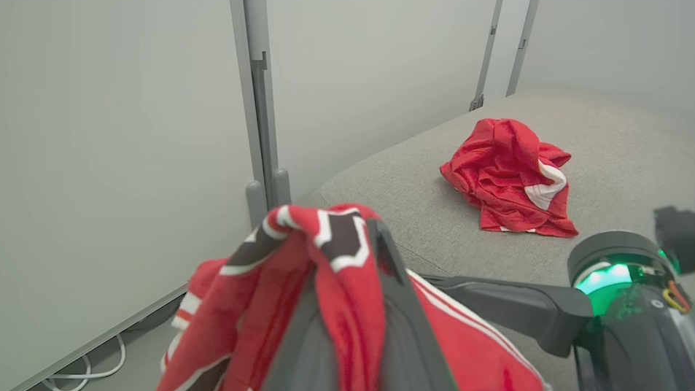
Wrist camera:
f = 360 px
Input: Please report the distance between the lens and the clothing @ (501,171). No need to be exact.
Output: ~48 centimetres.
Input: Find the true width of the clothing @ (501,171). No need to be exact.
Output: ~17 centimetres.
Input: What's the distance from my viewpoint to the grey metal post @ (514,74)? No need to be exact.
Output: ~143 centimetres.
